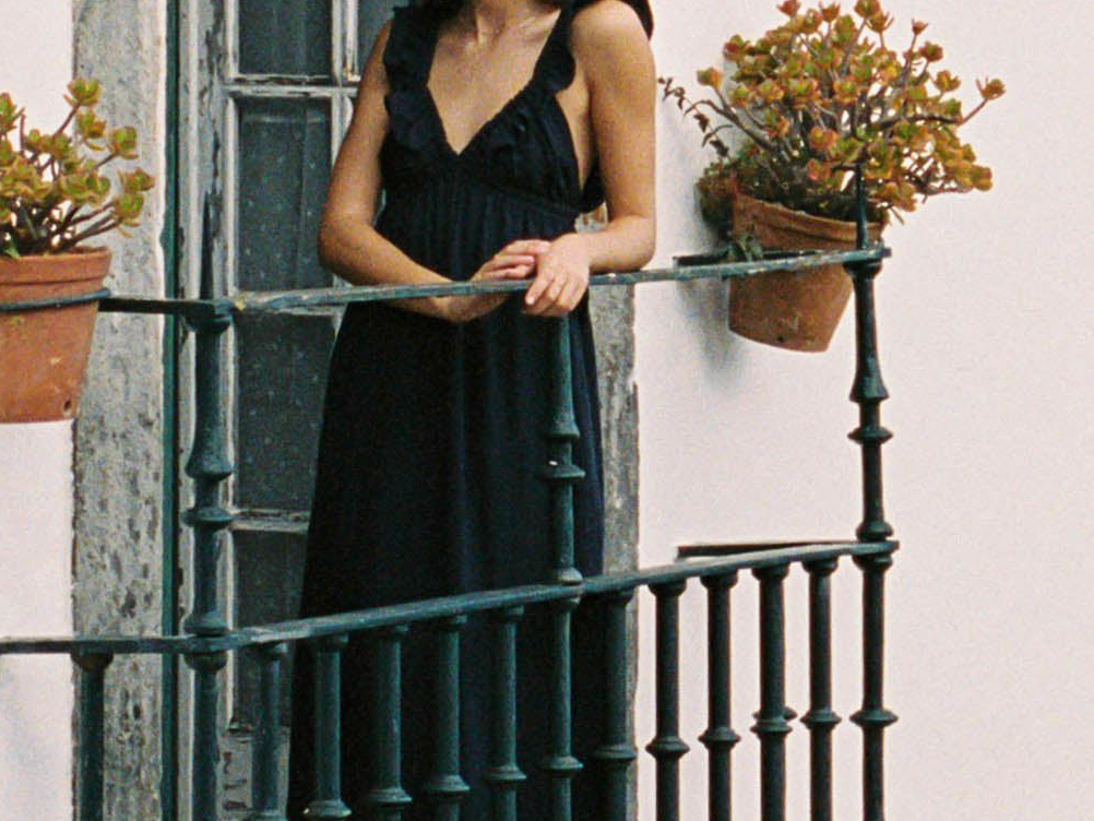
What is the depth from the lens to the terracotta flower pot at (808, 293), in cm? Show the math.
Edge pixels: (790, 208), (790, 351)
Physical size parallel to the image plane ≈ 23.5 cm
Apparent size = 351 − 208 = 143 px
Focal length ≈ 5250 px
Distance from the camera = focal length × physical size ÷ apparent size = 5250 × 23.5 ÷ 143 = 862.8 cm
